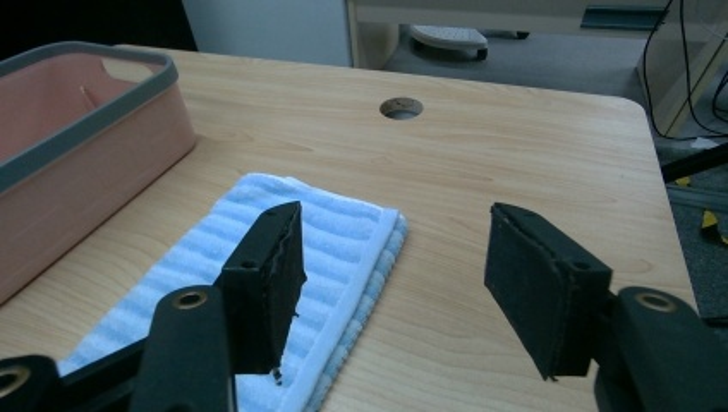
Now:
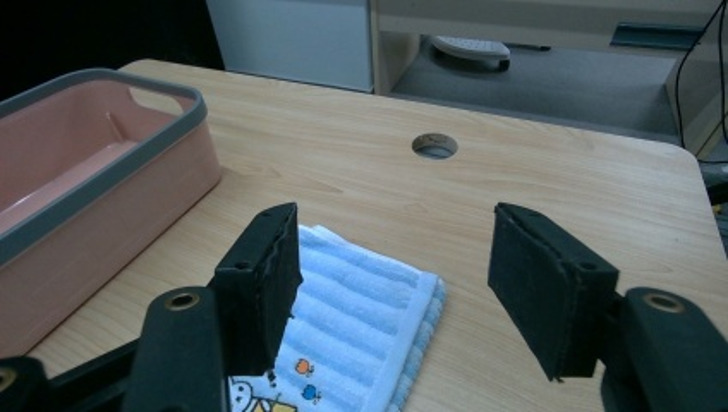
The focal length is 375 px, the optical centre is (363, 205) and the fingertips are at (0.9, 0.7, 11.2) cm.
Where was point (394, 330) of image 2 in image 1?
[357, 258]
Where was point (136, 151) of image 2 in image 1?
[106, 108]
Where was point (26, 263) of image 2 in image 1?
[2, 208]
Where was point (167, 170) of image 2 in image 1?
[140, 130]
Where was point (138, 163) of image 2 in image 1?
[109, 120]
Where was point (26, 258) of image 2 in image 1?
[2, 203]
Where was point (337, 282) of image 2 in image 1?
[304, 222]
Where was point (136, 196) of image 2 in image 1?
[110, 152]
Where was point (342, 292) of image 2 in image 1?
[309, 231]
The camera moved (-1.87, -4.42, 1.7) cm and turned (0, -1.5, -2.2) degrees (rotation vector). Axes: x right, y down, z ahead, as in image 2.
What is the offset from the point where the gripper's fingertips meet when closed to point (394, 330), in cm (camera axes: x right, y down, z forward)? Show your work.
Same point in image 1: (357, 258)
Lens distortion: small
With the camera's turn undone = (357, 258) rotated by (0, 1.5, 2.2) degrees = (365, 258)
Parallax in y = 258 − 330 = -72 px
Pixels from centre = 258 − 205 = 53 px
Depth = (focal length × move down − pixels from centre × move ahead) ÷ parallax = (375 × (-4.42) − 53 × 1.7) ÷ (-72) = (-1657.5 − 90.1) ÷ (-72) = -1747.6 ÷ (-72) = 24.3 cm
Right of the camera = (x − centre x) × depth ÷ focal length = (394 − 363) × 24.3 ÷ 375 = 2.0 cm
Down from the camera = (y − centre y) × depth ÷ focal length = (330 − 205) × 24.3 ÷ 375 = 8.1 cm
Offset = (right, down, depth) − fingertips = (2.0, 8.1, 24.3) − (0.9, 0.7, 11.2) = (1.1, 7.4, 13.1) cm
Between the fingers? no
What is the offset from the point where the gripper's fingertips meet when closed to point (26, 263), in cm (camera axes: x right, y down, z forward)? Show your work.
Same point in image 1: (2, 208)
Lens distortion: small
With the camera's turn undone = (2, 208) rotated by (0, 1.5, 2.2) degrees = (21, 195)
Parallax in y = 195 − 263 = -68 px
Pixels from centre = 195 − 205 = -10 px
Depth = (focal length × move down − pixels from centre × move ahead) ÷ parallax = (375 × (-4.42) − (-10) × 1.7) ÷ (-68) = (-1657.5 − (-17)) ÷ (-68) = -1640.5 ÷ (-68) = 24.1 cm
Right of the camera ≈ -21.9 cm
Down from the camera ≈ 3.8 cm
Offset = (right, down, depth) − fingertips = (-21.9, 3.8, 24.1) − (0.9, 0.7, 11.2) = (-22.8, 3.1, 12.9) cm
Between the fingers? no
